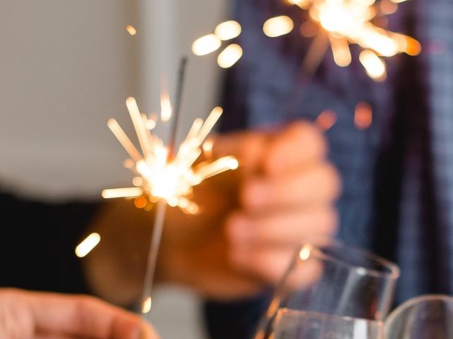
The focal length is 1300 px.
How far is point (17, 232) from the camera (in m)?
1.026
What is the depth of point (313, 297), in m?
0.754
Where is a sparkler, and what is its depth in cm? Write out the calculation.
Pixel: (167, 170)
Endpoints: (141, 310), (184, 60)
Apparent size = √((184 − 141)² + (310 − 60)²) = 254 px
Real size ≈ 15.5 cm
Depth = focal length × real size / apparent size = 1300 × 15.5 / 254 = 79.3 cm
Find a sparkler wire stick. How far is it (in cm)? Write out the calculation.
Pixel: (162, 202)
Endpoints: (144, 315), (185, 57)
Apparent size = √((185 − 144)² + (315 − 57)²) = 261 px
Real size ≈ 14.9 cm
Depth = focal length × real size / apparent size = 1300 × 14.9 / 261 = 74.2 cm
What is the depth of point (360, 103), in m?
1.039
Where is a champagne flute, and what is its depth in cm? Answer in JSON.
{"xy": [309, 293], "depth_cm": 75.5}
